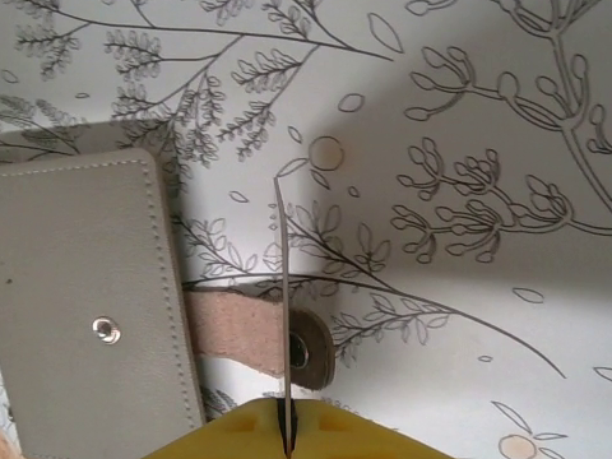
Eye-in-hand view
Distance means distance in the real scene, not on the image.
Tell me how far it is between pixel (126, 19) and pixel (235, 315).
approx. 3.5 inches
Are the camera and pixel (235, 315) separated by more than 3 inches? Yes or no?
yes
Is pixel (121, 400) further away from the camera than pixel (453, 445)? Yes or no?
yes
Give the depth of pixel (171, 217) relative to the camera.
approx. 5.7 inches
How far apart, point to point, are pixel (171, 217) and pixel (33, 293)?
approx. 2.1 inches
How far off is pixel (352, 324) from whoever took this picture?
approx. 5.3 inches
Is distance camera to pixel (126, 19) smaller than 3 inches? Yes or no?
no
